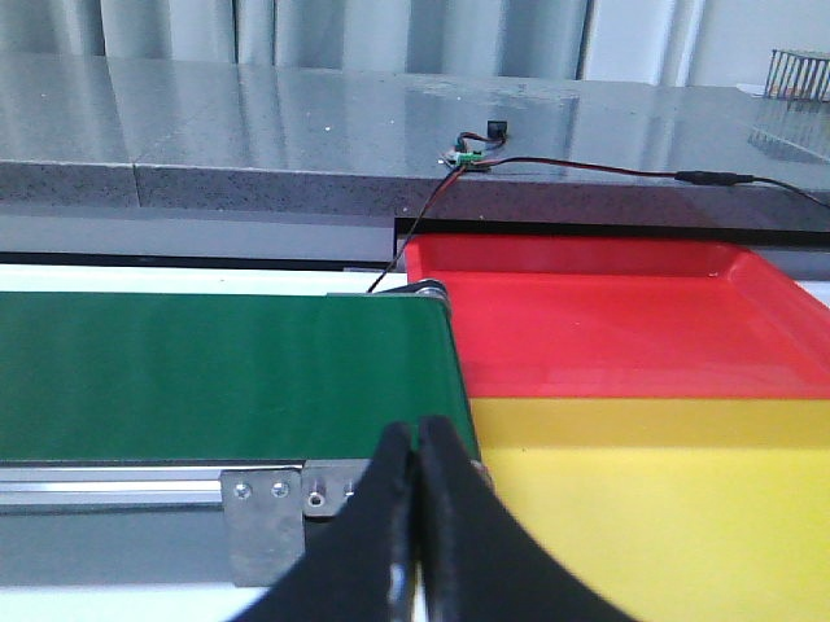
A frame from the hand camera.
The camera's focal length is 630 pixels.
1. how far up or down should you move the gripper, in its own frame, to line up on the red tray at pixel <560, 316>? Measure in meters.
0.131 down
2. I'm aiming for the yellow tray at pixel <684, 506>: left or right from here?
right
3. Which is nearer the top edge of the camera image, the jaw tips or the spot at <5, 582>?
The jaw tips
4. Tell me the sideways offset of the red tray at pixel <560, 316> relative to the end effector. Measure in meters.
0.124 to the right
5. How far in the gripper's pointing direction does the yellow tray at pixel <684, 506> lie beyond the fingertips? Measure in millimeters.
183
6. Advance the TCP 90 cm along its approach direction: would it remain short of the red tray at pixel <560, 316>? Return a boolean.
False
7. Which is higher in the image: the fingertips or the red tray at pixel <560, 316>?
The red tray at pixel <560, 316>
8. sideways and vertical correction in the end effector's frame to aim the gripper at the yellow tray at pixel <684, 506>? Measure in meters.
0.145 to the right and 0.156 down
